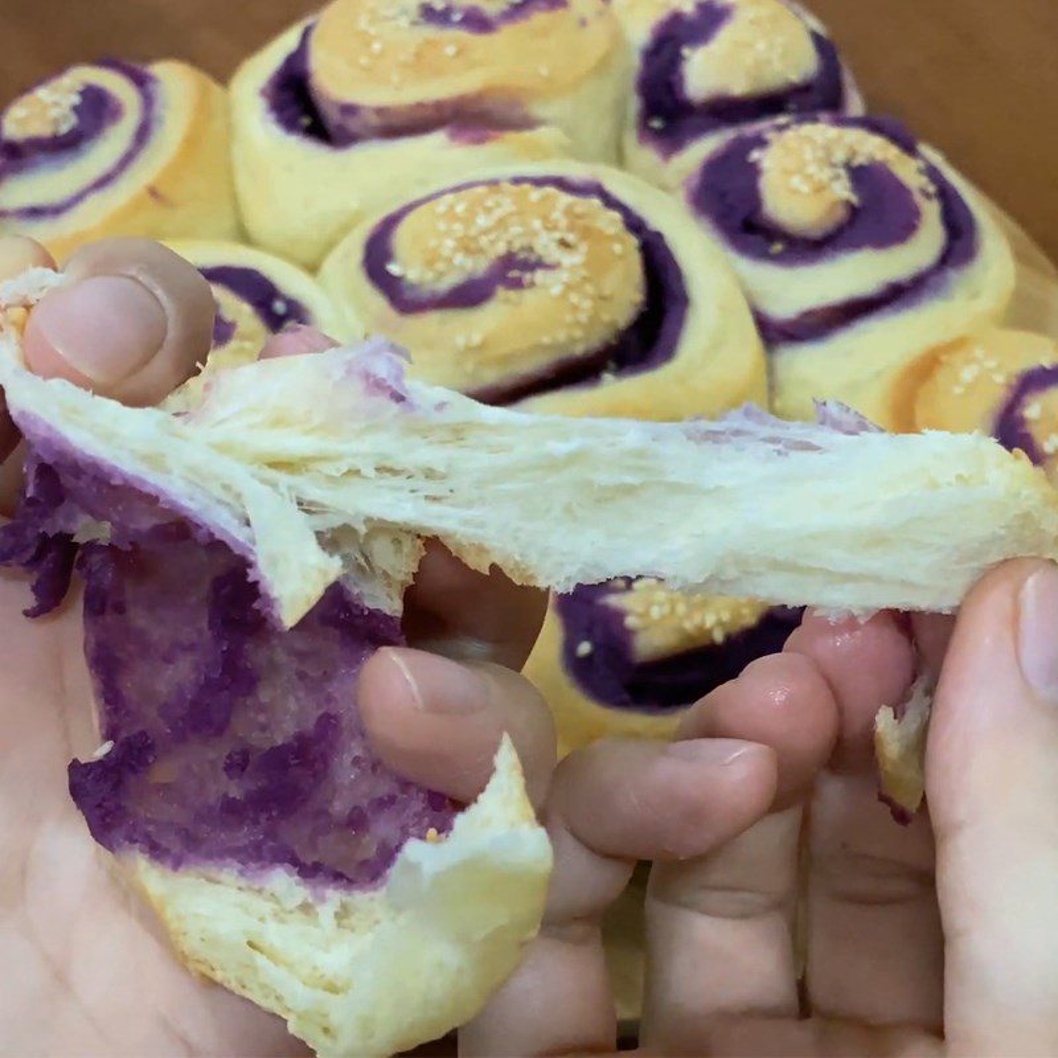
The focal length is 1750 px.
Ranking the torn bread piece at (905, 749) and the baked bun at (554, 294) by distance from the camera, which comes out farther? The baked bun
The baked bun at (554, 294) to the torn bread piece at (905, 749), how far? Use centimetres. 11.3 centimetres
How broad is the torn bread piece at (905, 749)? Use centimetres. 0.6 centimetres
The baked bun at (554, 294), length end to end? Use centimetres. 7.2 centimetres
